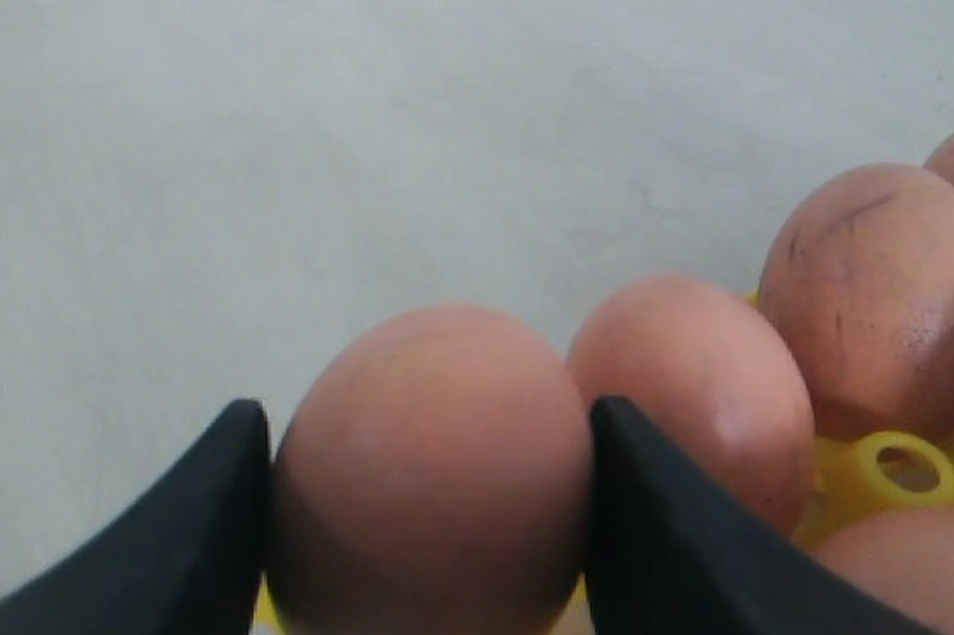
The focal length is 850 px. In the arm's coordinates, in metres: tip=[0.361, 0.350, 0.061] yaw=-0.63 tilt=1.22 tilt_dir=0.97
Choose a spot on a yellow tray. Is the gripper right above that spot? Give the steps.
Yellow tray: pixel (903, 463)
Where the gripper would land: (429, 460)
Error right in the image ≈ 0.078 m
Error up in the image ≈ 0.014 m
Image right, in the arm's axes = (cos(yaw), sin(yaw)) = (cos(-0.63), sin(-0.63)) = (0.808, -0.589)
Image up, in the arm's axes = (-sin(yaw), cos(yaw)) = (0.589, 0.808)
Move = error right × image right + error up × image up = 0.078 × (0.808, -0.589) + 0.014 × (0.589, 0.808) = (0.071, -0.035) m
New position = tip + move = (0.361, 0.350) + (0.071, -0.035) = (0.432, 0.315) m
Length of the move = √(0.071² + (-0.035)²) = 0.079 m
Lined up (within 0.02 m)? 0.079 ≥ 0.02, so no
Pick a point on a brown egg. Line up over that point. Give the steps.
Brown egg: pixel (428, 511)
Where the gripper would land: (429, 460)
Error right in the image ≈ 0.001 m
Error up in the image ≈ -0.019 m
Image right, in the arm's axes = (cos(yaw), sin(yaw)) = (cos(-0.63), sin(-0.63)) = (0.808, -0.589)
Image up, in the arm's axes = (-sin(yaw), cos(yaw)) = (0.589, 0.808)
Move = error right × image right + error up × image up = 0.001 × (0.808, -0.589) + (-0.019) × (0.589, 0.808) = (-0.010, -0.016) m
New position = tip + move = (0.361, 0.350) + (-0.010, -0.016) = (0.351, 0.334) m
Length of the move = √((-0.010)² + (-0.016)²) = 0.019 m
Lined up before the move (within 0.02 m)? 0.019 < 0.02, so yes
